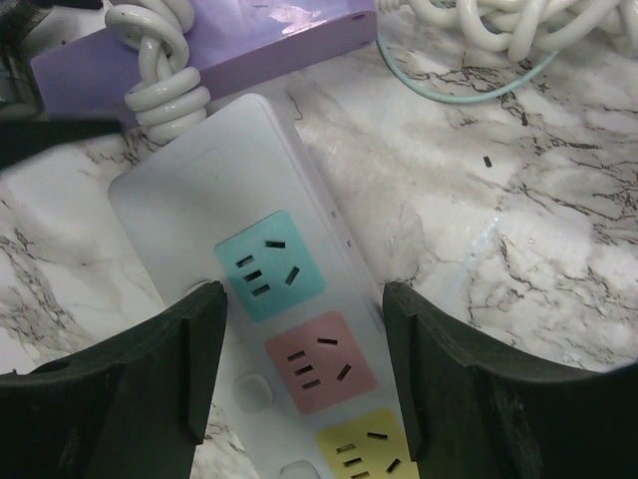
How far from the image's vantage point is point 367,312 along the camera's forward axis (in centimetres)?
13.6

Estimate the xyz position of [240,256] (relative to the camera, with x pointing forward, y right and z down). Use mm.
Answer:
(145, -30, 6)

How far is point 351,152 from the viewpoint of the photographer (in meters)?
0.200

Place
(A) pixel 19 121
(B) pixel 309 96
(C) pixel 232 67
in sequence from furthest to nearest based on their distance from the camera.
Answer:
(B) pixel 309 96, (C) pixel 232 67, (A) pixel 19 121

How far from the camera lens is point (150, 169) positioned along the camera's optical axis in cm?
15.0

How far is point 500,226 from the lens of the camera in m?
0.186

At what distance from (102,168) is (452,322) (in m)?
0.219

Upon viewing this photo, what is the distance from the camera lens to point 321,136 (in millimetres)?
203

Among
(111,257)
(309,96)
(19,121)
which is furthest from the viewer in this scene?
(111,257)

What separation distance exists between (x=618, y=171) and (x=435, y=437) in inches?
6.25

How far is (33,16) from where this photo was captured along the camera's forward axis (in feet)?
0.699

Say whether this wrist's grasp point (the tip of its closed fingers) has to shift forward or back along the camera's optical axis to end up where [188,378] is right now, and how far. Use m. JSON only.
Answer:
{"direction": "back", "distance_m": 0.042}

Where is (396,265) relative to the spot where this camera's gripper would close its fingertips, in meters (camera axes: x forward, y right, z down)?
(0.047, 0.043, -0.007)

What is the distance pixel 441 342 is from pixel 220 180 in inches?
3.88

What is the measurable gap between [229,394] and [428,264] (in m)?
0.109

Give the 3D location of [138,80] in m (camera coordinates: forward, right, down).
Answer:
(0.167, -0.079, -0.069)

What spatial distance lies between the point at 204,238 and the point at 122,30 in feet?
0.283

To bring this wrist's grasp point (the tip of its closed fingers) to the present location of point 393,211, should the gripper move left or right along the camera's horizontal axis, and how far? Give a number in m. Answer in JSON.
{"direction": "right", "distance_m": 0.042}

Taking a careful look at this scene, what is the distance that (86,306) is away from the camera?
0.234 metres

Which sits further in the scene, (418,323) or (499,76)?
(499,76)

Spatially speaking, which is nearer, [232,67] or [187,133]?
[187,133]

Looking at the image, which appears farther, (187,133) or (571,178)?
(571,178)

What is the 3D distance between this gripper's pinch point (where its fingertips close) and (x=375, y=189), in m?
0.075

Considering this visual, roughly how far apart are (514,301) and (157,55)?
0.187 metres

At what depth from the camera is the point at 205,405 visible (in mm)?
122

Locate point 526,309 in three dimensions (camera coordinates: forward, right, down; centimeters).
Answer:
(18.4, 9.7, 3.2)

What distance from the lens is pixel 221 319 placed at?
14.1 cm
